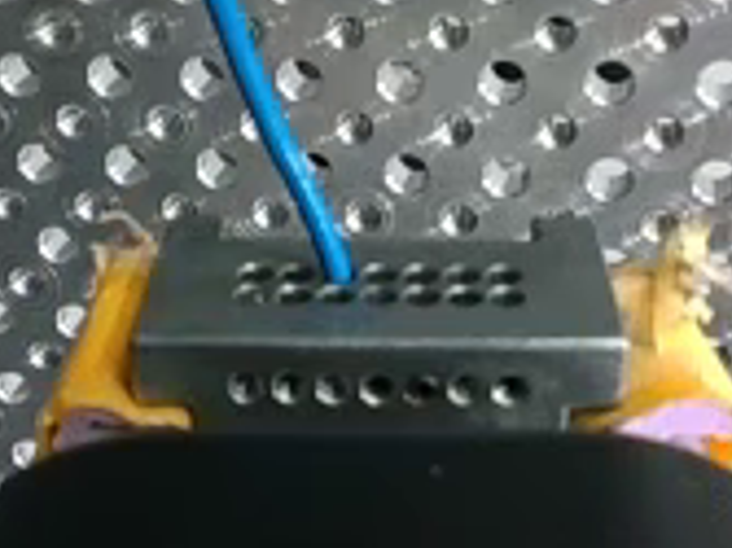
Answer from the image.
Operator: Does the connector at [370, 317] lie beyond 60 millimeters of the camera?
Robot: Yep
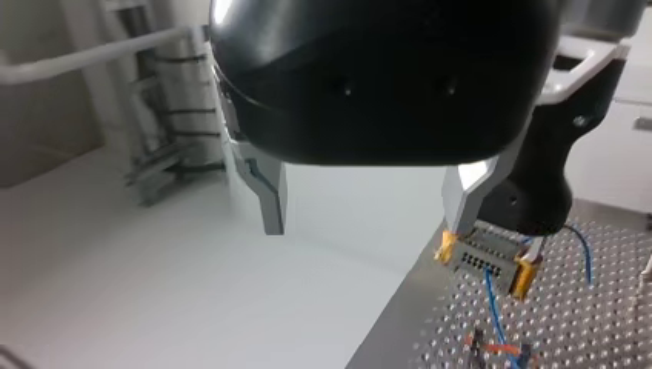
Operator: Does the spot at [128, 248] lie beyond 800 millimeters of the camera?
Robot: Yep
